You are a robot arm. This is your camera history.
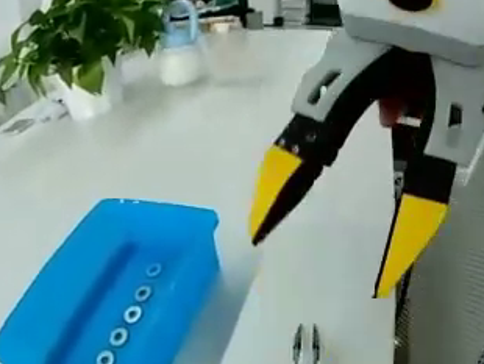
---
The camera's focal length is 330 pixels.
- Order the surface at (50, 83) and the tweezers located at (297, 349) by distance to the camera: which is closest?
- the tweezers located at (297, 349)
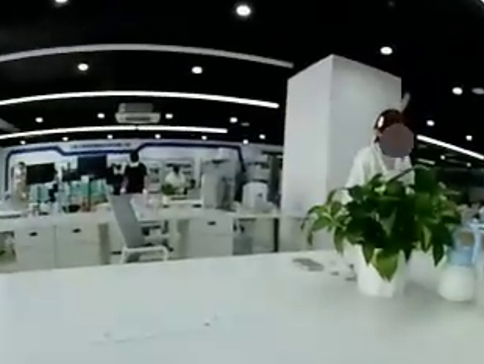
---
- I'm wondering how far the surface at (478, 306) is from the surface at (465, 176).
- 4470mm
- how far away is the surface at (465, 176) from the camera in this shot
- 4127mm
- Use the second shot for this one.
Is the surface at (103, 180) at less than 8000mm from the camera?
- yes
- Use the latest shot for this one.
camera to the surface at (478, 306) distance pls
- 616mm
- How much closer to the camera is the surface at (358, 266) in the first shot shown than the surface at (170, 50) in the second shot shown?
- 3466mm
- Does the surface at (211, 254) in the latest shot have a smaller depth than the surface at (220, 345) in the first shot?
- no
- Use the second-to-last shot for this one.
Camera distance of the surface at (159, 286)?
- 256mm
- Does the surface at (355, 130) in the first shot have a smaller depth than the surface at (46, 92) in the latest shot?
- yes
